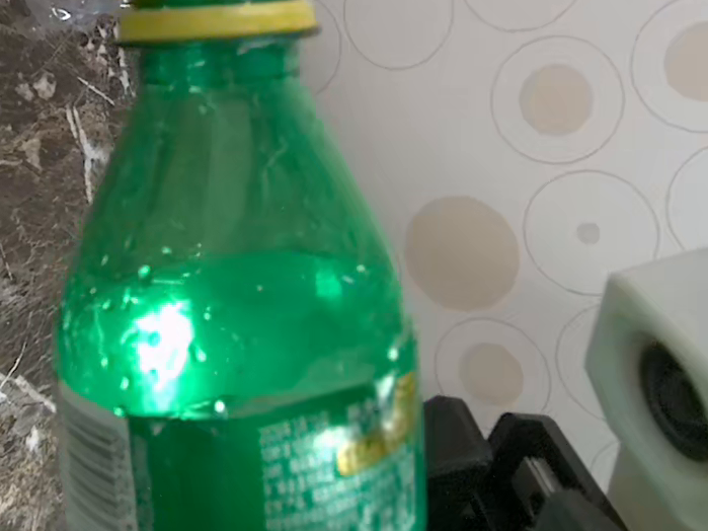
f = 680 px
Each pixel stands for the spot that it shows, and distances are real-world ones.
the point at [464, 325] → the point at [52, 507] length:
460 millimeters
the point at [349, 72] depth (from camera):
657 millimeters
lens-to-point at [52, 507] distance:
306 millimeters
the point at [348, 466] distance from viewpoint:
95 millimeters
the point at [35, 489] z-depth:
299 millimeters
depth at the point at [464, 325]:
698 millimeters
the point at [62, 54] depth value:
338 millimeters
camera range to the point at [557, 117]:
615 millimeters
